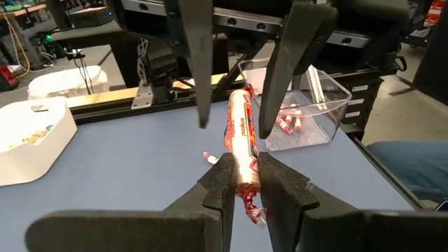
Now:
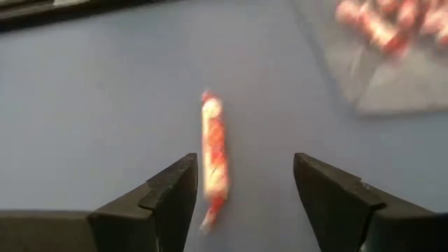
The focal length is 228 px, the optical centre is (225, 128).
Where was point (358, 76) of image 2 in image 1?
[262, 148]
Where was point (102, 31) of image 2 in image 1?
[159, 129]
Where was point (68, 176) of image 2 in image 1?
[167, 182]
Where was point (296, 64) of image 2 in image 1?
hidden
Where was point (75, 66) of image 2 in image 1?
[151, 145]
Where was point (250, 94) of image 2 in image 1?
hidden
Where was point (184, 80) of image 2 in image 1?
[204, 151]
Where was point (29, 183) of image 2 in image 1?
[152, 186]
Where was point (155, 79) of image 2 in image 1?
[192, 150]
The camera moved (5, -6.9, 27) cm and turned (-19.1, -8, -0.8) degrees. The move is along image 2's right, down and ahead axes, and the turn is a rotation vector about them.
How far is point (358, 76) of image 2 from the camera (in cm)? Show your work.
In image 1: (262, 148)
Lens distortion: small
Corrected for the turn = (262, 148) rotated by (19.1, 8, 0.8) degrees = (298, 71)
Disparity in x = 298 − 358 = -60 px
Pixels from centre = 298 − 225 = 73 px
Depth = (focal length × move right − pixels from centre × move ahead) / disparity = (228 × 5 − 73 × 27) / (-60) = (1140 − 1971) / (-60) = -831 / (-60) = 13.8 cm
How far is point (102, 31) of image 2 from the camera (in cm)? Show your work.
In image 1: (159, 129)
Lens distortion: small
Corrected for the turn = (159, 129) rotated by (19.1, 8, 0.8) degrees = (190, 51)
Disparity in x = 190 − 102 = 88 px
Pixels from centre = 190 − 225 = -35 px
Depth = (focal length × move right − pixels from centre × move ahead) / disparity = (228 × 5 − (-35) × 27) / 88 = (1140 − (-945)) / 88 = 2085 / 88 = 23.7 cm
